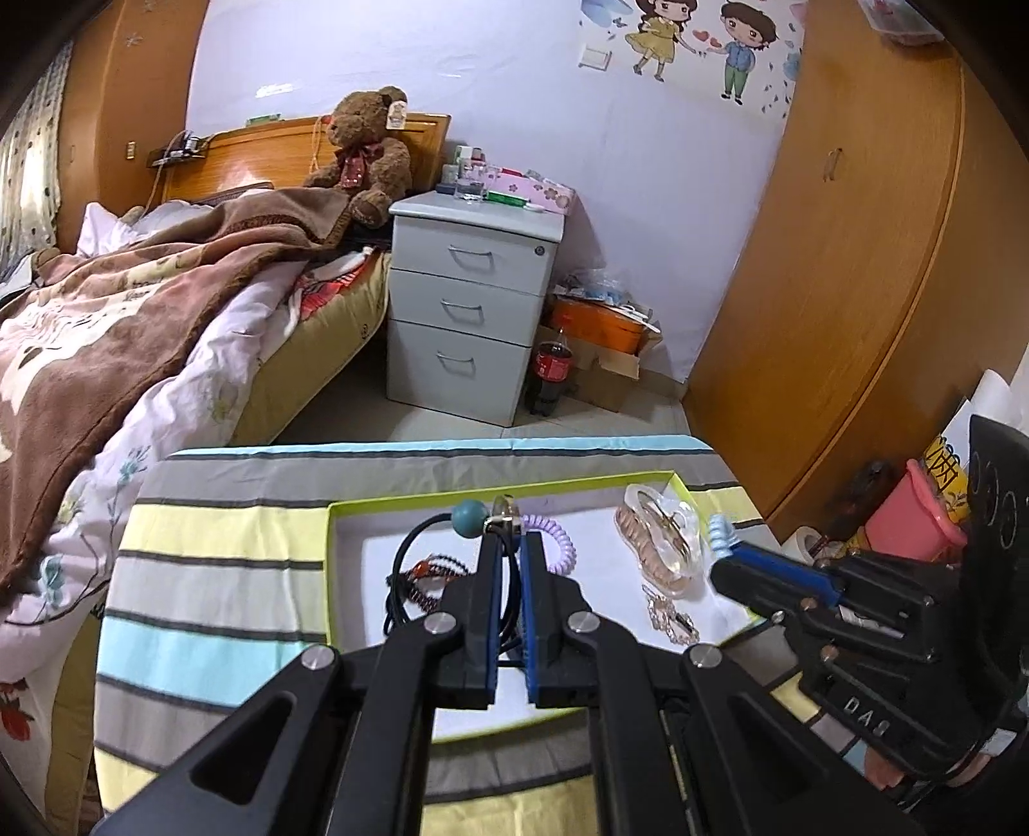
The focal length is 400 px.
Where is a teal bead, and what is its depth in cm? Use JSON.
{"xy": [468, 518], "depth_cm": 13.3}
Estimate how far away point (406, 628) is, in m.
0.08
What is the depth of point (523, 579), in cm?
9.9
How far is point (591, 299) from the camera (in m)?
1.19
